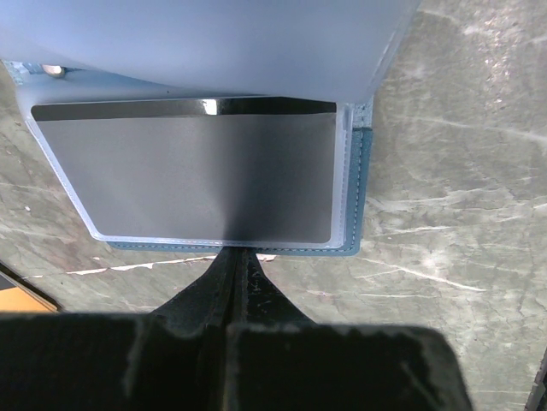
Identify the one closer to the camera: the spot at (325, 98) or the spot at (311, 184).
the spot at (325, 98)
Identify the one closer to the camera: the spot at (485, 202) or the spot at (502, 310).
the spot at (485, 202)
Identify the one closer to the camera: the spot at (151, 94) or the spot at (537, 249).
the spot at (151, 94)
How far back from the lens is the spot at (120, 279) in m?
about 0.178 metres
